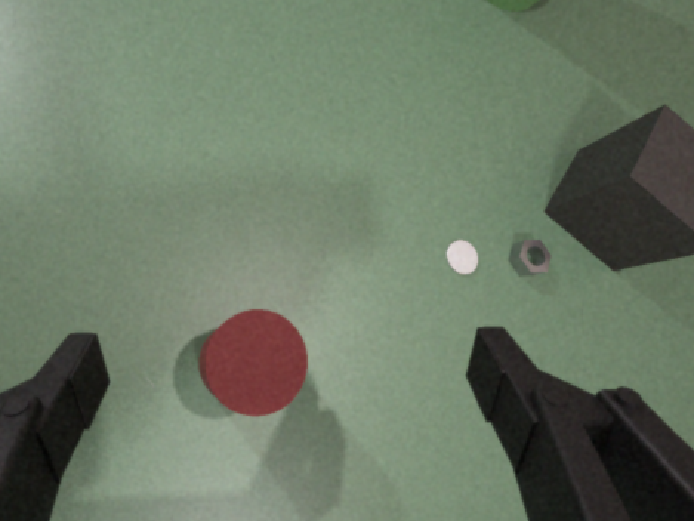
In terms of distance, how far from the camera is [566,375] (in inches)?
10.96

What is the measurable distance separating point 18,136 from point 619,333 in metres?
0.351

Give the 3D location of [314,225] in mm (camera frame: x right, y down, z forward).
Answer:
(-18, -19, 243)

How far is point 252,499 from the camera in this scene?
0.674ft

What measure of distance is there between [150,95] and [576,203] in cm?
24.7

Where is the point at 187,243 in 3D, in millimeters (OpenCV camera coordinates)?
(-80, -9, 218)

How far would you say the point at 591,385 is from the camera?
283mm

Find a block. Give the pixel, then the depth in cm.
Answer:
(647, 193), 24.9 cm

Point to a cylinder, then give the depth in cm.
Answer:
(255, 363), 16.4 cm

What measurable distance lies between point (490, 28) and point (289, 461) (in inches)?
11.90

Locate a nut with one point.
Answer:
(534, 253)

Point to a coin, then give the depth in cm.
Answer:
(462, 256), 26.9 cm

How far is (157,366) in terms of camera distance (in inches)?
7.95

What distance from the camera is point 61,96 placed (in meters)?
0.210

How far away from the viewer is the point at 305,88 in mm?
260

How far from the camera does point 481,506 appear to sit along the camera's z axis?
9.58 inches

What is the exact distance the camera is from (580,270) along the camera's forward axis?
11.79 inches

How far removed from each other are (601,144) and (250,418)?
26.4 centimetres
